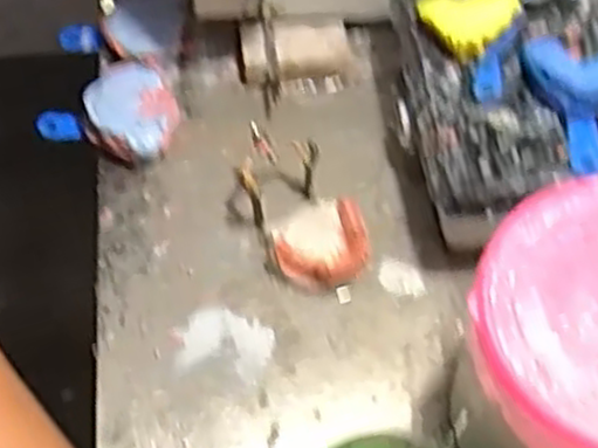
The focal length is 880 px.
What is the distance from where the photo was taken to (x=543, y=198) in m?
0.48

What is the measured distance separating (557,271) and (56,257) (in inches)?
57.25

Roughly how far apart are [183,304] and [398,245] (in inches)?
6.62

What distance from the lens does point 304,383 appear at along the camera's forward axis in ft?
2.00

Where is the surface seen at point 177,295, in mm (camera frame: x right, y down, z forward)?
(-89, 53, 641)

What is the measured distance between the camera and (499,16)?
616 mm

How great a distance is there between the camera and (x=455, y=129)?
608mm

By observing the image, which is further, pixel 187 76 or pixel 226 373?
pixel 187 76

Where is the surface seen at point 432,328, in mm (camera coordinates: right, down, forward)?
(95, 74, 633)

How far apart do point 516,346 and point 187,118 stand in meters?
0.37

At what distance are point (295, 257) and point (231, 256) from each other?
5.3 centimetres

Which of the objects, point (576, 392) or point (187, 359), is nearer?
point (576, 392)

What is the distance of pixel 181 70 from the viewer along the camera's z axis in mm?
737

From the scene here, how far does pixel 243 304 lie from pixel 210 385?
2.52 inches

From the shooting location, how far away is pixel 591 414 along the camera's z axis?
423mm

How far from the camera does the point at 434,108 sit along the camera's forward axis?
2.017 feet

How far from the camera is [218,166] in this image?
27.26 inches

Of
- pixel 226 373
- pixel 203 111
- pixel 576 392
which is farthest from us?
pixel 203 111

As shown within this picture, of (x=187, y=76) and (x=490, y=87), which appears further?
(x=187, y=76)

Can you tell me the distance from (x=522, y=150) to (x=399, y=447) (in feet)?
0.71

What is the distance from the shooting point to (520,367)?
438 mm

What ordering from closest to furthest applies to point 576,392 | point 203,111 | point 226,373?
point 576,392 → point 226,373 → point 203,111

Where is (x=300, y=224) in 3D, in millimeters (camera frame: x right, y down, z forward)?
(1, 0, 652)
